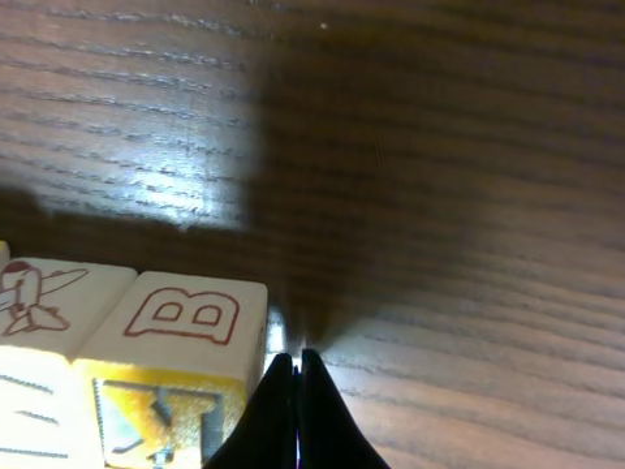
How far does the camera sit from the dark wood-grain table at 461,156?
8.4 cm
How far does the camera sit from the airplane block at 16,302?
8.2 cm
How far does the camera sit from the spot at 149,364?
7.4 cm
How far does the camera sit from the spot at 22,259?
9.5 cm
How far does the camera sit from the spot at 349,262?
9.4 cm
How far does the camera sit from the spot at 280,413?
6.8 cm
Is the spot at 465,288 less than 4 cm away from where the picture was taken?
no
